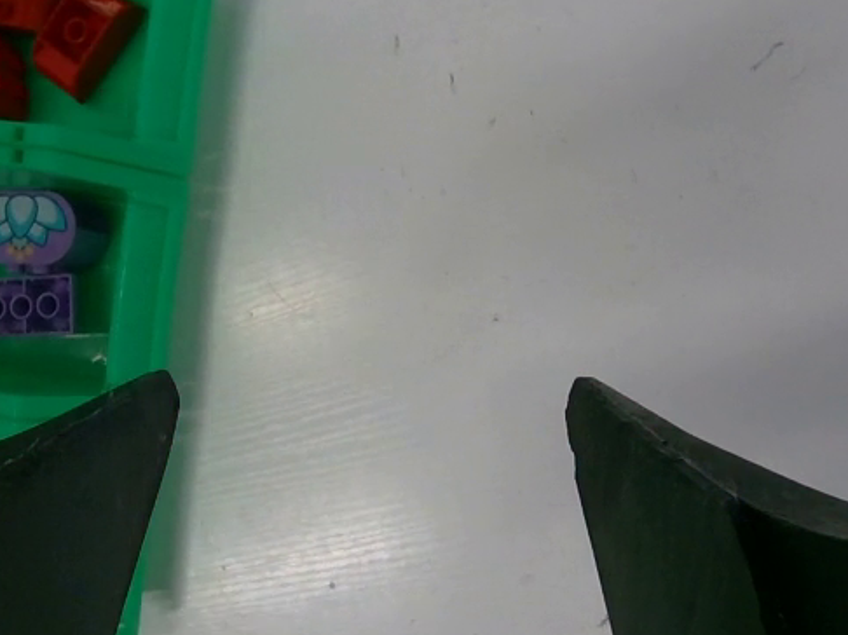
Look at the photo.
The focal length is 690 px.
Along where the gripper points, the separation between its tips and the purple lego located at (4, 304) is 0.152 metres.
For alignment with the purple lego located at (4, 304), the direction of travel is left.
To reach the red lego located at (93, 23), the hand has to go left.
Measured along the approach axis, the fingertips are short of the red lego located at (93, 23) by 0.262 metres.
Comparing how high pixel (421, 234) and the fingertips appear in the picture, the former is higher.
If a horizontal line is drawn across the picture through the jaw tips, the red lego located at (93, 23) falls above it.
